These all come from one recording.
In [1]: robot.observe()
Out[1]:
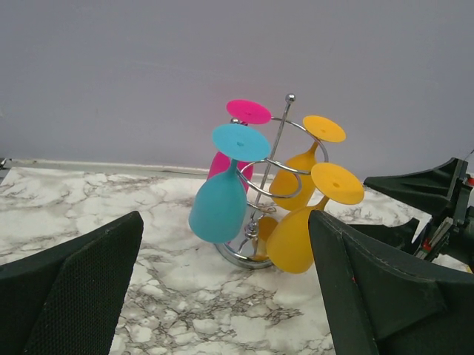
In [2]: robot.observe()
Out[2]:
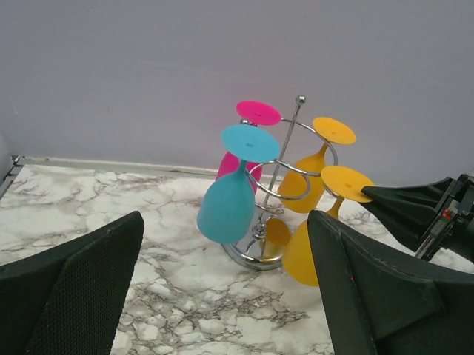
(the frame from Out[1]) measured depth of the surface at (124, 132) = 62.1 cm.
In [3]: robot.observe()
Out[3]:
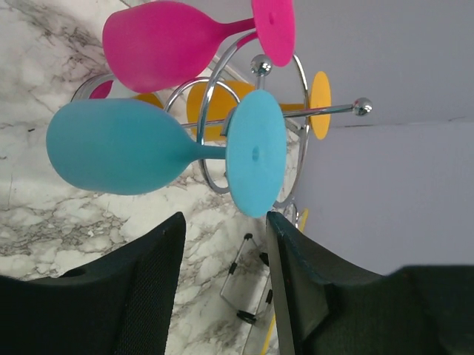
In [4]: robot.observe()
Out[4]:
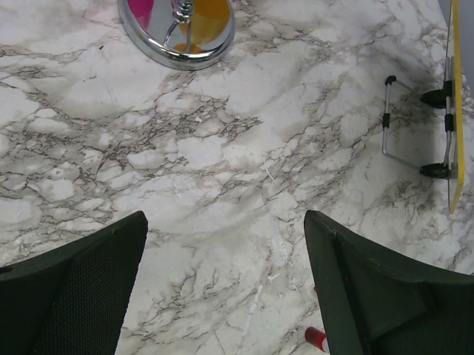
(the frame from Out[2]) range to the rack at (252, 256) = 53.1 cm.
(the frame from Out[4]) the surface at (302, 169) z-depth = 42.0 cm.
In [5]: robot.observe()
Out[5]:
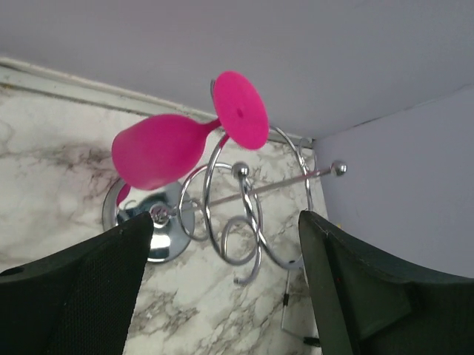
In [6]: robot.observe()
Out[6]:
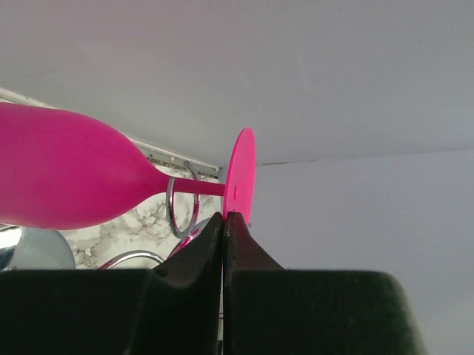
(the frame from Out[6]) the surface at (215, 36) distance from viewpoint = 23.0 cm.
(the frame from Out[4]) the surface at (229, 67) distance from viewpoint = 39.6 cm.
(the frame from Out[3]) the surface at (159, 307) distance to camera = 9.7 cm.
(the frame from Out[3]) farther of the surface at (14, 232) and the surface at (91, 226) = The surface at (91, 226).
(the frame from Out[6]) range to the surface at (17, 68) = 26.9 cm.
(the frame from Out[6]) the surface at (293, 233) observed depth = 86.4 cm.
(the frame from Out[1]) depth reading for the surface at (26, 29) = 46.8 cm.
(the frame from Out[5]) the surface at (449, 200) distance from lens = 74.3 cm.
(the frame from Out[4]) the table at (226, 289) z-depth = 34.7 cm.
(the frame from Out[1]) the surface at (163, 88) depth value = 56.9 cm.
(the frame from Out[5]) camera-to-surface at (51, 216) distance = 34.2 cm.
